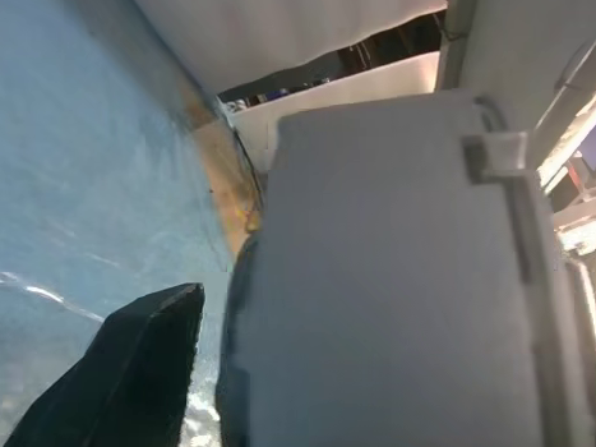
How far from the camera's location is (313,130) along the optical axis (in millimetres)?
80

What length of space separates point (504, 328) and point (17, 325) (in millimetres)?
188

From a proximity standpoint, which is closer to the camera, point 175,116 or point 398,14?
point 175,116

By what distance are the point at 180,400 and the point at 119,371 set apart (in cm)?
1.9

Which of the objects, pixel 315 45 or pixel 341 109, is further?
pixel 315 45

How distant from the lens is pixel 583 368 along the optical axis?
59 millimetres

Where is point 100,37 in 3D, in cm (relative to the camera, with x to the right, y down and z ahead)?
(-17.2, -16.2, 44.9)

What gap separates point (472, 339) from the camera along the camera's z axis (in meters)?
0.059

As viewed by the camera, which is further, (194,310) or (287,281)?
(194,310)

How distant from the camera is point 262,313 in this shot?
0.213 feet

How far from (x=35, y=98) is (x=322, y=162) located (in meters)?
0.268

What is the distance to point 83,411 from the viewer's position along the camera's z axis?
6.4 cm

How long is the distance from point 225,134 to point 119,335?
32.92 inches

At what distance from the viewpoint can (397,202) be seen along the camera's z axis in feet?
0.225

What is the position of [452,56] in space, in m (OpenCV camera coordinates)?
(0.213, -0.229, 0.699)

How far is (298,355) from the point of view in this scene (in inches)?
2.41

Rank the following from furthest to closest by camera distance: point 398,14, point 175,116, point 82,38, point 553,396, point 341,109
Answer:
point 398,14 > point 175,116 > point 82,38 > point 341,109 > point 553,396

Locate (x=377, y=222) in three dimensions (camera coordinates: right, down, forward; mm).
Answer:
(11, 0, 67)

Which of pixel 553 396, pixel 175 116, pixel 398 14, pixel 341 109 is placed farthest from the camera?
pixel 398 14

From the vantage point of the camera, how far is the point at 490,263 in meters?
0.063

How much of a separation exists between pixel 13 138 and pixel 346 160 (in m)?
0.228

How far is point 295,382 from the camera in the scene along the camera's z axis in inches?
2.37

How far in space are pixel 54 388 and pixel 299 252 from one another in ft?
0.134
